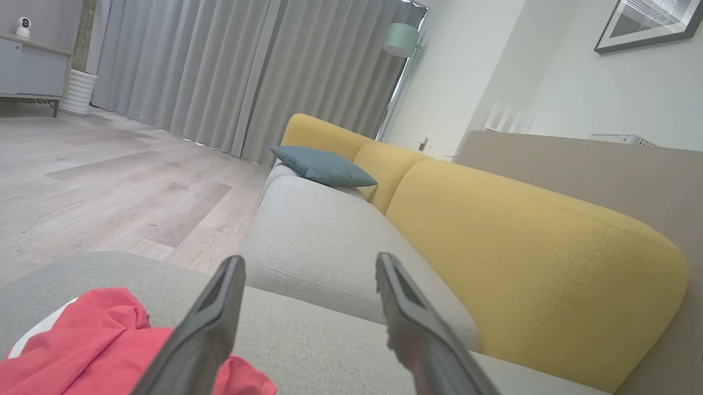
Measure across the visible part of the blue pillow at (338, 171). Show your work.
Actual size ≈ 63.8 cm
Edge pixels: (270, 148), (375, 185)
Apparent size = √((375 − 270)² + (185 − 148)²) = 111 px
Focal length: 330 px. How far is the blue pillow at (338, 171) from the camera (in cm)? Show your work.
Distance = focal length × actual size / apparent size = 330 × 63.8 / 111 = 189.7 cm
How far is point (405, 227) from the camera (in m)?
1.432
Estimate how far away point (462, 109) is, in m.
1.948
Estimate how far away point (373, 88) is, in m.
3.533
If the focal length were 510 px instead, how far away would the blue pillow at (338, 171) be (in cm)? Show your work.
Distance = focal length × actual size / apparent size = 510 × 63.8 / 111 = 293.1 cm
